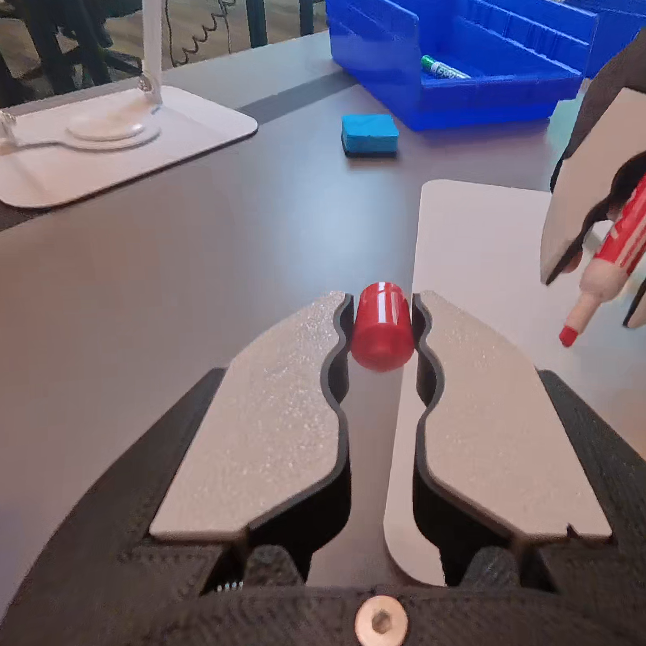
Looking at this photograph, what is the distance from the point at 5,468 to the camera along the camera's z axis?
0.662 feet

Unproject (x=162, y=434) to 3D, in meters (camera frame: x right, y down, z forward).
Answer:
(-0.028, 0.020, 0.083)

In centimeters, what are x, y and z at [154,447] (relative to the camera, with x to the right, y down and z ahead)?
(-2.8, 2.2, 8.1)

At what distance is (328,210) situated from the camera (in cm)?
34.3

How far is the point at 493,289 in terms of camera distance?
274 mm

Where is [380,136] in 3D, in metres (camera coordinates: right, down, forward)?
(0.056, -0.170, 0.394)

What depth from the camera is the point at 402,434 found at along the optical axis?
202 millimetres

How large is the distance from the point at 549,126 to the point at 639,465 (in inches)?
20.24

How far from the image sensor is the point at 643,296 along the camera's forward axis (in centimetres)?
15.8

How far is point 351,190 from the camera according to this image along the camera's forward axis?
1.197ft

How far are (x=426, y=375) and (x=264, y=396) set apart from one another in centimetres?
3.7

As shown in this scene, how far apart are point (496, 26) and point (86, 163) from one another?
520mm

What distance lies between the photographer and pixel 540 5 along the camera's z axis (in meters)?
0.477

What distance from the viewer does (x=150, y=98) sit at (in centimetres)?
46.8

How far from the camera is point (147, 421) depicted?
0.215 m
